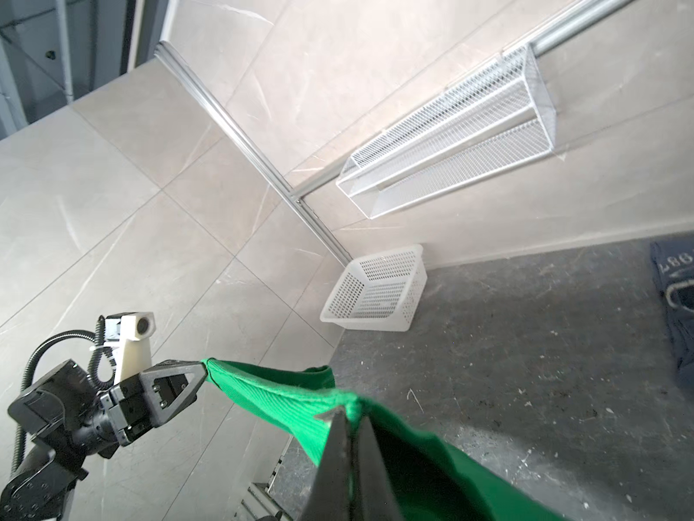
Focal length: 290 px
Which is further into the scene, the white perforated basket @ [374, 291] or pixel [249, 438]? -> white perforated basket @ [374, 291]
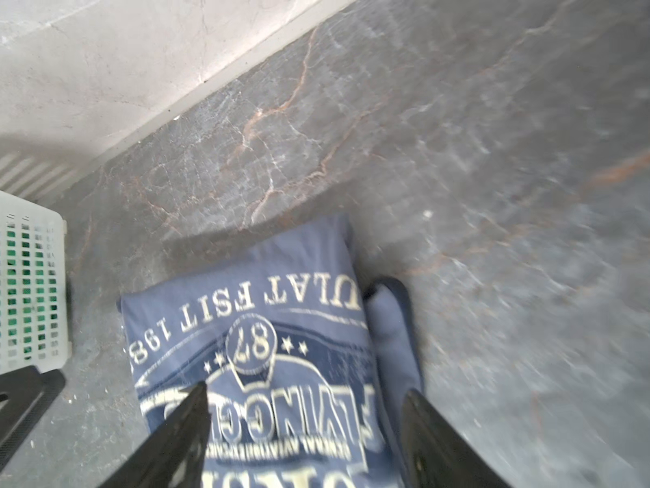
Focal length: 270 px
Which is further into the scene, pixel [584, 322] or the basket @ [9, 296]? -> basket @ [9, 296]
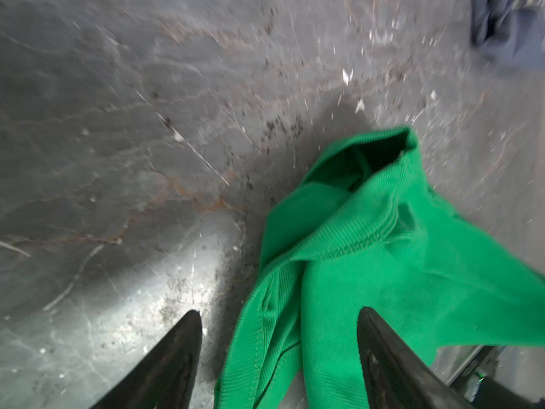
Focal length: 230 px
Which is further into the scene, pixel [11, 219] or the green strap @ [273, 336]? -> green strap @ [273, 336]
